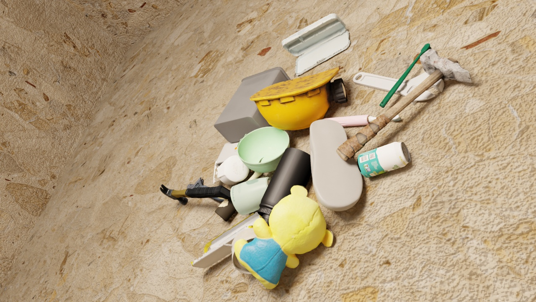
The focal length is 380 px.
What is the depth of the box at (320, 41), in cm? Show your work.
Edges: (291, 54), (344, 24)
Real size across the line of sight ≈ 19.5 cm
Size in pixels = √((344 − 291)² + (54 − 24)²) = 61 px
Depth = focal length × real size / size in pixels = 380 × 19.5 / 61 = 121.5 cm
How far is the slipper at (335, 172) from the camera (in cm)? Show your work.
Edges: (327, 118), (340, 211)
Real size across the line of sight ≈ 21.8 cm
Size in pixels = √((340 − 327)² + (211 − 118)²) = 94 px
Depth = focal length × real size / size in pixels = 380 × 21.8 / 94 = 88.1 cm
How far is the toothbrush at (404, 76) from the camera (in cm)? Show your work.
Edges: (429, 44), (380, 106)
Real size across the line of sight ≈ 18.8 cm
Size in pixels = √((429 − 380)² + (106 − 44)²) = 79 px
Depth = focal length × real size / size in pixels = 380 × 18.8 / 79 = 90.4 cm
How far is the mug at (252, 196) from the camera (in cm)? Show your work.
Edges: (230, 190), (266, 190)
Real size across the line of sight ≈ 9.6 cm
Size in pixels = 266 − 230 = 36 px
Depth = focal length × real size / size in pixels = 380 × 9.6 / 36 = 101.3 cm
